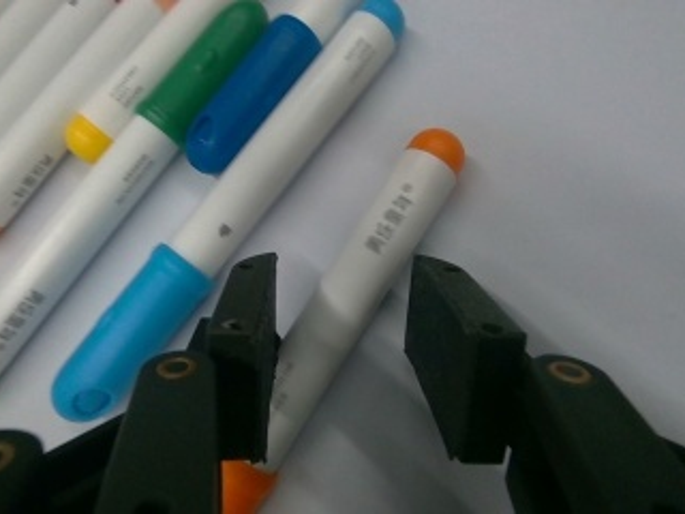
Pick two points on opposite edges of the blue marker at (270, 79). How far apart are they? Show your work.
Physical span ≈ 1.4 cm
Endpoints: (245, 58), (285, 91)
Span in pixels = √((285 - 245)² + (91 - 58)²) = 52 px
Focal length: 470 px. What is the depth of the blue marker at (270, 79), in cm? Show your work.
Depth = focal length × physical span / span in pixels = 470 × 1.4 / 52 = 12.7 cm
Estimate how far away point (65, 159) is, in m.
0.14
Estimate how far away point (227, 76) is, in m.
0.13
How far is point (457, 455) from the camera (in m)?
0.07
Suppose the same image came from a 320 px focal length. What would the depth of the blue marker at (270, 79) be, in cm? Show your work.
Depth = focal length × physical span / span in pixels = 320 × 1.4 / 52 = 8.6 cm
